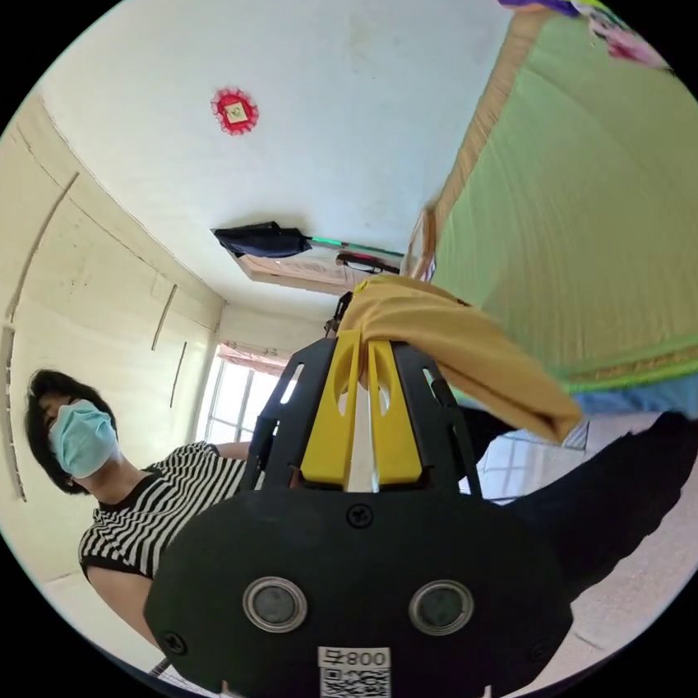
Please tell me whether point [259, 144] or point [471, 233] is farther from the camera.
Point [259, 144]

Please tell me whether point [189, 169] or point [249, 340] is farther from the camera.
Point [249, 340]

Please tell me whether point [214, 377] or point [228, 278] is farther from the camera.
Point [214, 377]

Guess how far point [203, 173] is from the lens. Report lengths in inches.
44.7in

how far point [259, 144] from point [214, 377]
Report lengths in inches.
149.3in

I'd like to know the distance between point [203, 173] and point [249, 340]. Report lengths in inches.
115.0in

